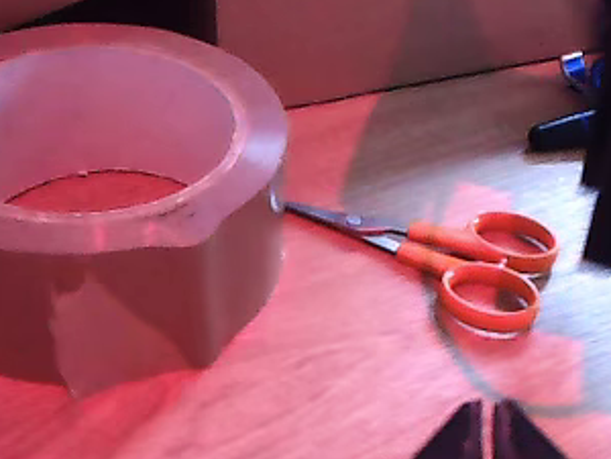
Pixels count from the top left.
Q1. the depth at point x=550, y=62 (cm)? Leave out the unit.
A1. 40.0

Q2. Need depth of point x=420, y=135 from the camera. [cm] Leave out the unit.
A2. 35.4

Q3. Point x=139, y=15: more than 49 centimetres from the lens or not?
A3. no

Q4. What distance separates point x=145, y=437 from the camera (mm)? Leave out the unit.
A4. 250

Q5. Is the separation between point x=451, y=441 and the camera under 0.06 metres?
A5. no

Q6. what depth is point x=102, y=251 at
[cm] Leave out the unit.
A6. 23.2

